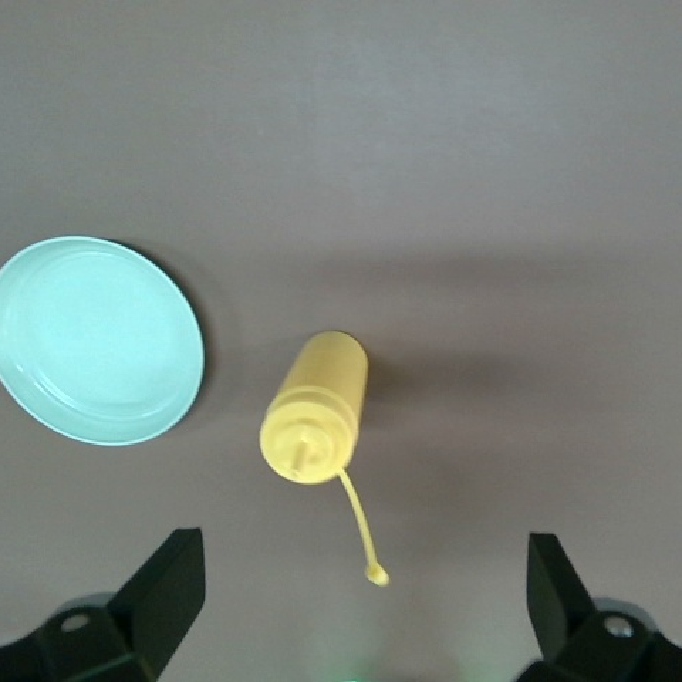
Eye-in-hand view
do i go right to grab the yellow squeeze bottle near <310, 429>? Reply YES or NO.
NO

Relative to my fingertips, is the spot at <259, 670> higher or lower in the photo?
lower

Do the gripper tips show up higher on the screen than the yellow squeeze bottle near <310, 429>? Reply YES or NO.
NO

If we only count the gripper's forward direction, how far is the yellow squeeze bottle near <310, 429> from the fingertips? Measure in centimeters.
18.9

